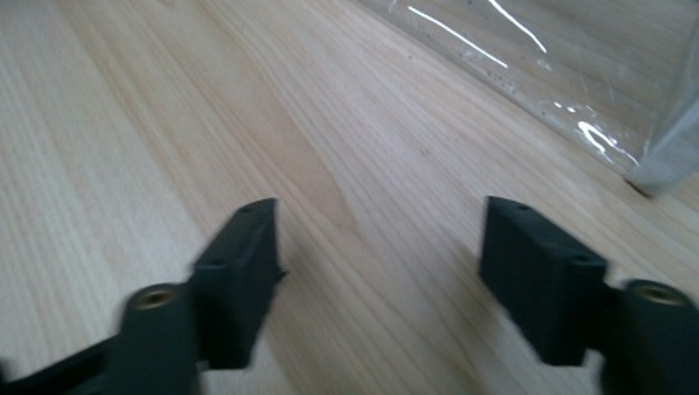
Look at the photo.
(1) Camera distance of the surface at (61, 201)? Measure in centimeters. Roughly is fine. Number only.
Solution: 12
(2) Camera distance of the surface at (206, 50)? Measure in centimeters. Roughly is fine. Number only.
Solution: 15
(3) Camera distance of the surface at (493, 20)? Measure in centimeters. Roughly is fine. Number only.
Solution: 16
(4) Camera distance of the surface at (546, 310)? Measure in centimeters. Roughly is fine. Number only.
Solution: 6
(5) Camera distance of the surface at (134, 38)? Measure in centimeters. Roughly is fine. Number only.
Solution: 15
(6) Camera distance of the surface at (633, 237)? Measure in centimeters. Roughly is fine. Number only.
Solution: 11
